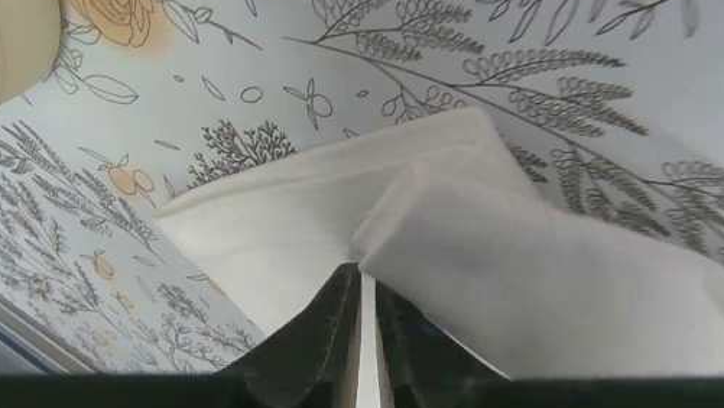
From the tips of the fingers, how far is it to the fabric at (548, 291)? 46 mm.
